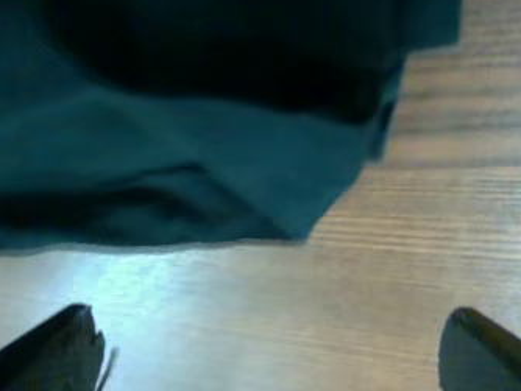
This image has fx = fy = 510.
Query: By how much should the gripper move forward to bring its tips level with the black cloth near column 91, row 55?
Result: 8 cm
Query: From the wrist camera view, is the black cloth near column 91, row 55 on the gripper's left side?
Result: yes
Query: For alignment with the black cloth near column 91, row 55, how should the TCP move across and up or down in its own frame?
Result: left: 6 cm, up: 3 cm
